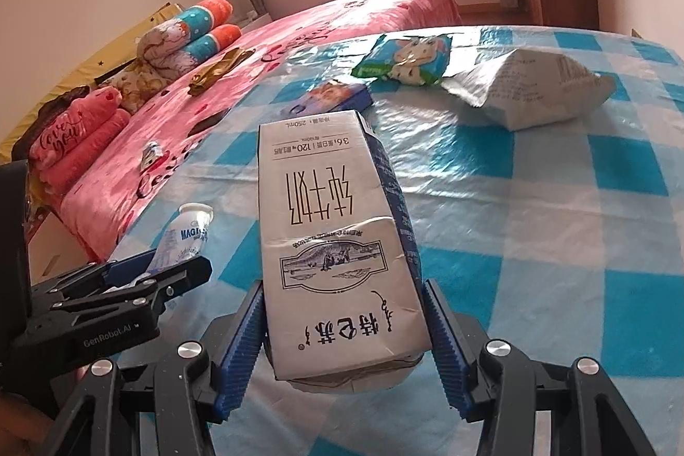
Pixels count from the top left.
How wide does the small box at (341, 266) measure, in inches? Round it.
~2 in.
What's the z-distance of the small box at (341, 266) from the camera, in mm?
~109 mm.
